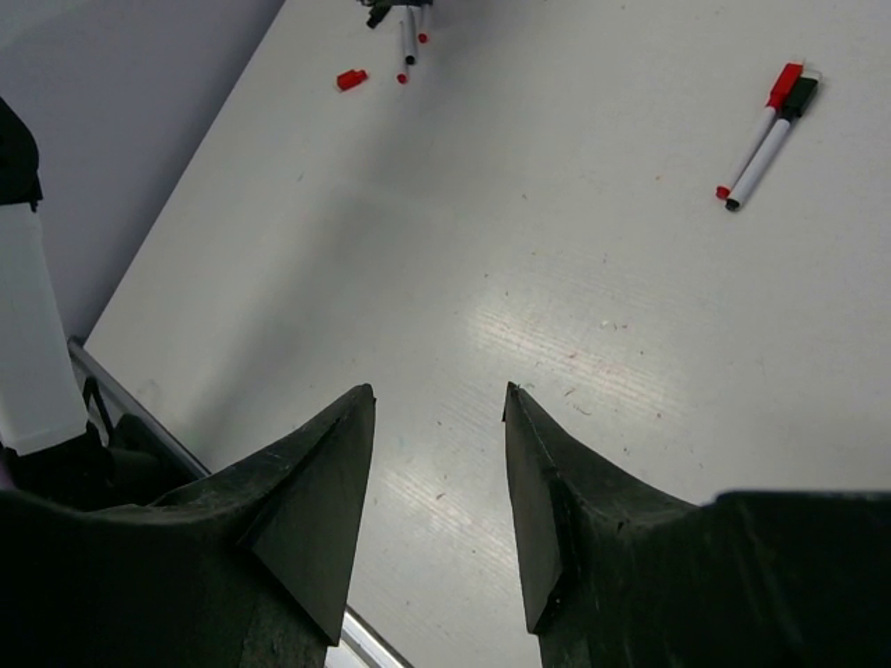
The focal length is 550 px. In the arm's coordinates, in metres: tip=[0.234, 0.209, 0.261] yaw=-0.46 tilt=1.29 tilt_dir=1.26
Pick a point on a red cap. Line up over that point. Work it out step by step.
Red cap: at (794, 70)
Spot straight below the gripper: (631, 484)
Gap right in the picture ≈ 0.147 m
Gap up in the picture ≈ 0.274 m
Picture right, in the arm's axes = (cos(yaw), sin(yaw)) = (cos(-0.46), sin(-0.46)) = (0.896, -0.444)
Picture up, in the arm's axes = (-sin(yaw), cos(yaw)) = (0.444, 0.896)
Move = gap right × picture right + gap up × picture up = 0.147 × (0.896, -0.444) + 0.274 × (0.444, 0.896) = (0.253, 0.180) m
New position = tip + move = (0.234, 0.209) + (0.253, 0.180) = (0.487, 0.389) m
Distance to move = √(0.253² + 0.180²) = 0.310 m
Lined up already (within 0.02 m)? 0.310 ≥ 0.02, so no
